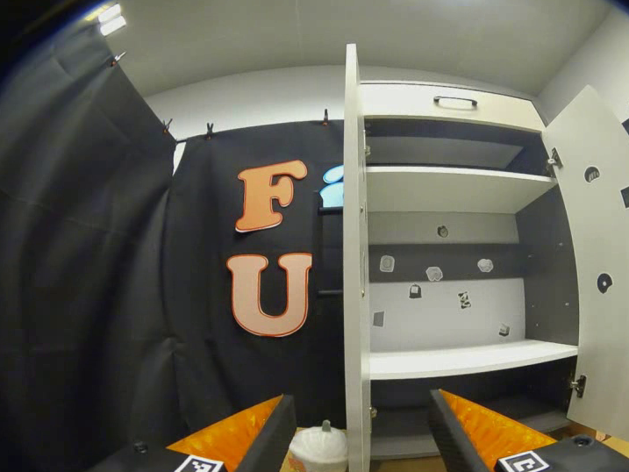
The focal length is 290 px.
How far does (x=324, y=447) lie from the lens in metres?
0.41

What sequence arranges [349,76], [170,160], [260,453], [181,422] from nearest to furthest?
[260,453] → [349,76] → [181,422] → [170,160]

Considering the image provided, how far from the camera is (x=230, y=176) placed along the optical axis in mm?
1070

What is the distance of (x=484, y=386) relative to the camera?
1.988 ft

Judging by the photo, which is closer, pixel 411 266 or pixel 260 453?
pixel 260 453

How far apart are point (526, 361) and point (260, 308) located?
2.624 ft

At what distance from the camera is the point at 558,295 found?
0.49 meters

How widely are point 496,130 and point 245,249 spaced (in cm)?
89.4

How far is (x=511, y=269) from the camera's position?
69.1 centimetres

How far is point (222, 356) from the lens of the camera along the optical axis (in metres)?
0.89

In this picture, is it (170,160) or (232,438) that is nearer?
(232,438)

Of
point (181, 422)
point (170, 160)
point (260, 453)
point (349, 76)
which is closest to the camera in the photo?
point (260, 453)

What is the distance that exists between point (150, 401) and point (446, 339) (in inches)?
37.60

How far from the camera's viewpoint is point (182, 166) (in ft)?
3.51

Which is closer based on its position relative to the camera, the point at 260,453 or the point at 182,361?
the point at 260,453

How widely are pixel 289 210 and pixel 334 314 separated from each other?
437mm

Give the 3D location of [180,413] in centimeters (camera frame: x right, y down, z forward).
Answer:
(-50.8, 66.7, 71.1)

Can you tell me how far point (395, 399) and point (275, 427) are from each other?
731 millimetres

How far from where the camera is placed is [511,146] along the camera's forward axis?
24.92 inches

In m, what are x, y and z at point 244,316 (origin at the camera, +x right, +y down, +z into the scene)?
(-0.248, 0.304, 0.907)

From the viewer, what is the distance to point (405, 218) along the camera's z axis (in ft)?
2.62

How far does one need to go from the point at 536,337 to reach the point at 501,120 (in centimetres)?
69.0

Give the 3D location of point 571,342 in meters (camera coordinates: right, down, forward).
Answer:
(0.597, 0.268, 0.402)
